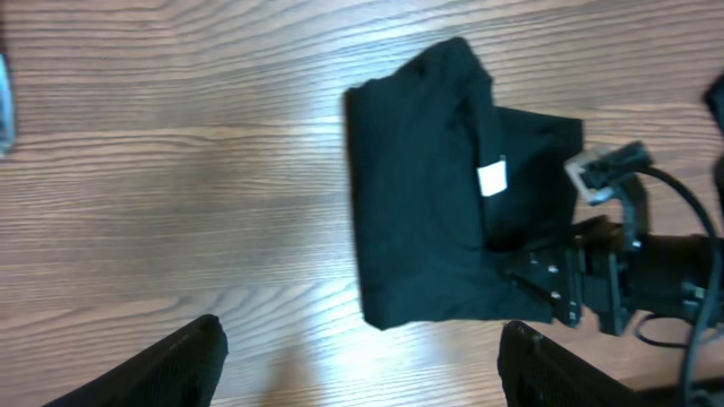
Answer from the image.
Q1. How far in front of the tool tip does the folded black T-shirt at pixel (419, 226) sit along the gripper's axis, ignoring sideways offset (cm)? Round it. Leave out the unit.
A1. 25

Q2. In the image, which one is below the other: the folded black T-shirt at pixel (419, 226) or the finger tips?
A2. the finger tips

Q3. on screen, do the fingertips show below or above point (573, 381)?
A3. above

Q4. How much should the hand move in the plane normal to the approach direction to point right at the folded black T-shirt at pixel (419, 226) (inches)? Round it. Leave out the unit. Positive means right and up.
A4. 2, -4

